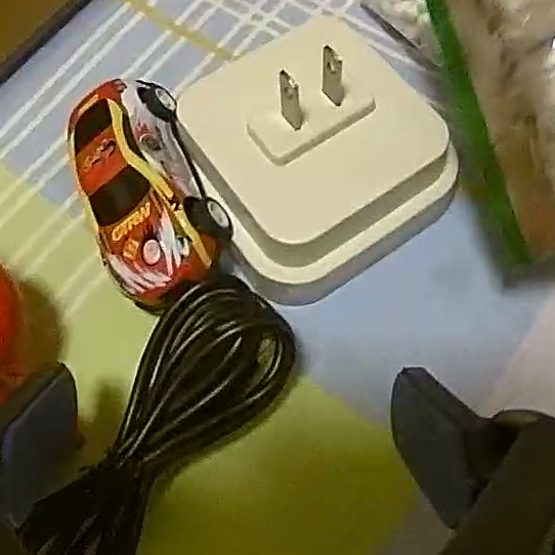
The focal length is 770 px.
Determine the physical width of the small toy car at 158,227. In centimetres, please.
2.9 cm
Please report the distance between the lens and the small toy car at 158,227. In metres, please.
0.183 m
